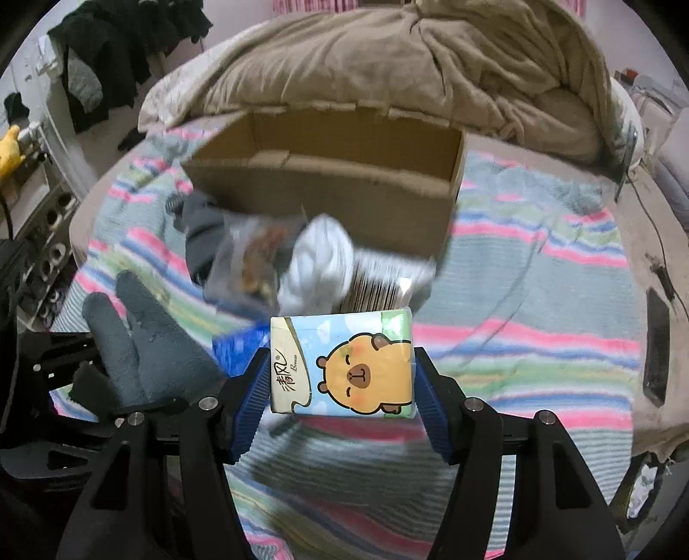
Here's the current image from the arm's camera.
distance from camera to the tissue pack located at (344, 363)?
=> approximately 10.2 centimeters
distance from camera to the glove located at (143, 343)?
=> approximately 13.0 centimeters
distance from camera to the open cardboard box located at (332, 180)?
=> approximately 16.2 centimeters
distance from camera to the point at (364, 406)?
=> approximately 9.7 centimeters
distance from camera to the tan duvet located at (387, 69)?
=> approximately 36.0 centimeters
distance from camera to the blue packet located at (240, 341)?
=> approximately 19.3 centimeters
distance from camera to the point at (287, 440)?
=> approximately 16.6 centimeters
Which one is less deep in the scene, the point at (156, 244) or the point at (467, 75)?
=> the point at (156, 244)
